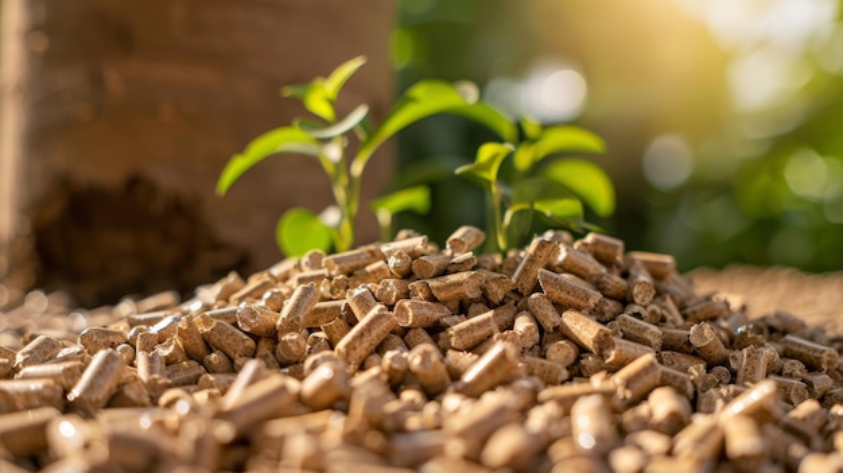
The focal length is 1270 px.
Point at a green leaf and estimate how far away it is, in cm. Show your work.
Location: (414, 111)
Edges: (360, 150), (453, 85)
Size in the image = √((453 - 360)² + (150 - 85)²) = 113 px
True size ≈ 3.1 cm
Distance from the camera = focal length · true size / size in the image = 1270 · 3.1 / 113 = 34.8 cm
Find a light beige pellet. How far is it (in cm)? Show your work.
Location: (261, 402)
Edges: (220, 419), (299, 383)
Size in the image = √((299 - 220)² + (419 - 383)²) = 87 px
True size ≈ 1.7 cm
Distance from the camera = focal length · true size / size in the image = 1270 · 1.7 / 87 = 24.8 cm
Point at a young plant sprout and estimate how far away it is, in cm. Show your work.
Location: (344, 162)
Edges: (220, 194), (473, 89)
Size in the image = √((473 - 220)² + (194 - 89)²) = 274 px
True size ≈ 7.7 cm
Distance from the camera = focal length · true size / size in the image = 1270 · 7.7 / 274 = 35.7 cm
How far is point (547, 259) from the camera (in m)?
0.30
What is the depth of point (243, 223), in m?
0.43
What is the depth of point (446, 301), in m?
0.29
